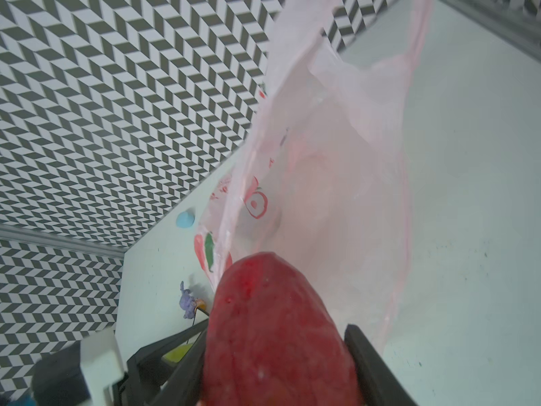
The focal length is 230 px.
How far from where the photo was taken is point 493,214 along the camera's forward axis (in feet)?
0.876

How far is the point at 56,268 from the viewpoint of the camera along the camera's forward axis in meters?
0.728

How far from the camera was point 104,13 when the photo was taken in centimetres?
37.5

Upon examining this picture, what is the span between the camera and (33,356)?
612mm

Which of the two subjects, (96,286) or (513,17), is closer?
(513,17)

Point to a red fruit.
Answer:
[272, 316]

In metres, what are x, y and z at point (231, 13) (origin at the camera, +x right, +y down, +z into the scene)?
(-0.073, -0.329, 0.426)

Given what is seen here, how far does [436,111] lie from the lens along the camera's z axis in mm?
334

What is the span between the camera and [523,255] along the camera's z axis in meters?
0.242

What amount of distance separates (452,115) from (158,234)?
697 millimetres

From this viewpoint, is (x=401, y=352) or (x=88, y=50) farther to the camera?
(x=88, y=50)

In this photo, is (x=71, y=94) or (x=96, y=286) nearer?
(x=71, y=94)

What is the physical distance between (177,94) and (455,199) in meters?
0.538

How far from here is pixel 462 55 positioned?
34.0 centimetres

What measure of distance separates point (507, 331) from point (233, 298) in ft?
1.011

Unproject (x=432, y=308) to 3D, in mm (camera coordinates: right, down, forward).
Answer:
(192, 117, 270)

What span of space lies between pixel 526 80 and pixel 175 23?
0.528 m

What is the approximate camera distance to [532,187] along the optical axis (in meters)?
0.255
